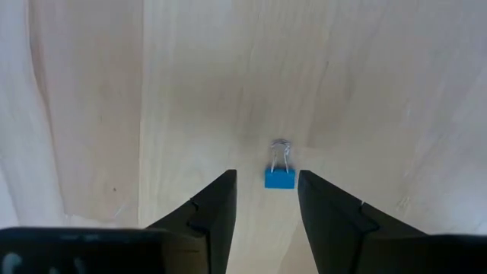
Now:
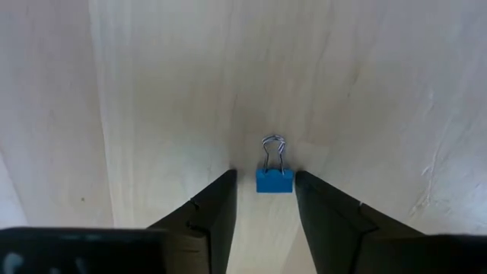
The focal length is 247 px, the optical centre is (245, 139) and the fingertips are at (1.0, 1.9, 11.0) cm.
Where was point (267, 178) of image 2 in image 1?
[274, 175]
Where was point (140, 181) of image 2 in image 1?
[166, 177]
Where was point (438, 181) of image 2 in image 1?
[416, 185]
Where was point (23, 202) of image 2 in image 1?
[64, 191]
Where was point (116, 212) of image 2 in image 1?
[141, 204]
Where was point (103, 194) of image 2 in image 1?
[133, 187]
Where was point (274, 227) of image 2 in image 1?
[277, 221]
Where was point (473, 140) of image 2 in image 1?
[446, 149]
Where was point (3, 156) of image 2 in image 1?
[53, 148]
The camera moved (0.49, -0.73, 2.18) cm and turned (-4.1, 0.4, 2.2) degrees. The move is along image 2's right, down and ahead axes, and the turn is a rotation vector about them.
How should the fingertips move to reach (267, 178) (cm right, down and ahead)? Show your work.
In image 1: (274, 175)
Lens distortion: small
Without the rotation = (274, 175) rotated by (4.1, -0.4, -2.2) degrees = (273, 156)
Parallax in y = 156 − 178 = -22 px
Pixels from centre = 156 − 139 = 17 px
Depth = (focal length × move down − pixels from centre × move ahead) / parallax = (247 × (-0.73) − 17 × 2.18) / (-22) = (-180.31 − 37.06) / (-22) = -217.37 / (-22) = 9.9 cm
Right of the camera = (x − centre x) × depth / focal length = (267 − 245) × 9.9 / 247 = 0.9 cm
Down from the camera = (y − centre y) × depth / focal length = (178 − 139) × 9.9 / 247 = 1.6 cm
From the fingertips = (right, down, depth) − fingertips = (0.9, 1.6, 9.9) − (1.0, 1.9, 11.0) = (-0.1, -0.3, -1.1) cm
Between the fingers? yes
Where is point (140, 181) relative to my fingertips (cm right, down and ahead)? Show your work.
In image 1: (166, 177)
Lens distortion: small
Without the rotation = (166, 177) rotated by (4.1, -0.4, -2.2) degrees = (166, 162)
Parallax in x = 166 − 140 = 26 px
Pixels from centre = 166 − 245 = -79 px
Depth = (focal length × move right − pixels from centre × move ahead) / parallax = (247 × 0.49 − (-79) × 2.18) / 26 = (121.03 − (-172.22)) / 26 = 293.25 / 26 = 11.3 cm
Right of the camera = (x − centre x) × depth / focal length = (140 − 245) × 11.3 / 247 = -4.8 cm
Down from the camera = (y − centre y) × depth / focal length = (181 − 139) × 11.3 / 247 = 1.9 cm
From the fingertips = (right, down, depth) − fingertips = (-4.8, 1.9, 11.3) − (1.0, 1.9, 11.0) = (-5.8, 0.0, 0.3) cm
Between the fingers? no
